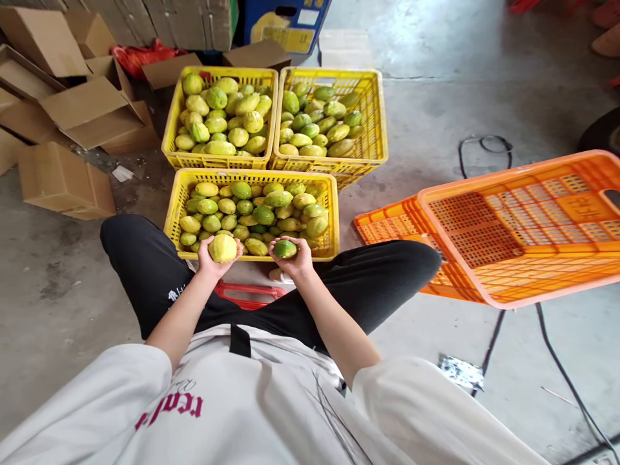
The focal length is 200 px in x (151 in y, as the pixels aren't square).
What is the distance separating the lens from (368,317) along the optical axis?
0.417 m

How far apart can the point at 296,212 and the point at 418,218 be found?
1.052 ft

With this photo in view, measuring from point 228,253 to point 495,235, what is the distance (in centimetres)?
119.5

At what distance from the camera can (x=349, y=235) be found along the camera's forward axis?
93.0cm

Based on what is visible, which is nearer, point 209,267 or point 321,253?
point 209,267

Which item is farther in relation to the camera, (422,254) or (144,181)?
(144,181)

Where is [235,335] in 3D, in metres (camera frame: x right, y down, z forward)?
(-0.110, 0.212, 0.289)

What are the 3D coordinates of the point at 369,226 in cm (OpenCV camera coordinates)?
(19.8, -2.9, 89.1)

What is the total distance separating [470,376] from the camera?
0.957 m

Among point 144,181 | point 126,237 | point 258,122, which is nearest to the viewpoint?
point 126,237

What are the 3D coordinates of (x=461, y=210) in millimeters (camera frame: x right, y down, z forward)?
(584, -123, 1149)

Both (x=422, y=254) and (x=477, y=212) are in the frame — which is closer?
(x=422, y=254)

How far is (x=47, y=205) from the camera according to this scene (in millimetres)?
378

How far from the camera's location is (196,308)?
0.321m

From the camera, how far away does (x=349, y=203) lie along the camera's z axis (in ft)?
3.158

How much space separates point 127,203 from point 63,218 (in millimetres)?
306

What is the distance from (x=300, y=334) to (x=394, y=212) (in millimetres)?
584

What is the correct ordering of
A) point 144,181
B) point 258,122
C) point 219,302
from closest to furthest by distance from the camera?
point 219,302
point 258,122
point 144,181

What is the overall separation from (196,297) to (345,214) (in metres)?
0.750

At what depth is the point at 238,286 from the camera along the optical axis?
66.6 centimetres

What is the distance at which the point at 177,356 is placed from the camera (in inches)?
10.21

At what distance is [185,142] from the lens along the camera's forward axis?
0.566m

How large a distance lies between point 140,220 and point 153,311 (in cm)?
24.4
